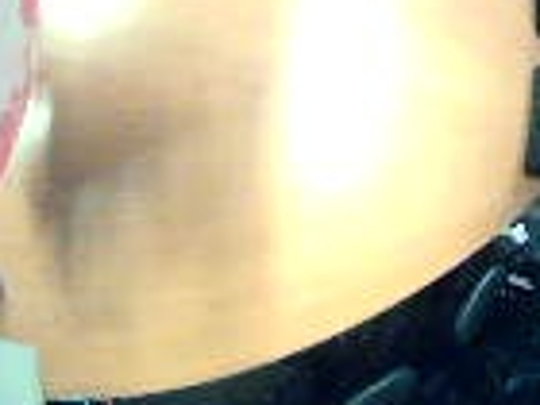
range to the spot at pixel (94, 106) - 211 mm
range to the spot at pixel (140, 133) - 234 mm
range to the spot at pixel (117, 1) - 185 mm
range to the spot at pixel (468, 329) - 1392 mm
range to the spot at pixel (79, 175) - 226 mm
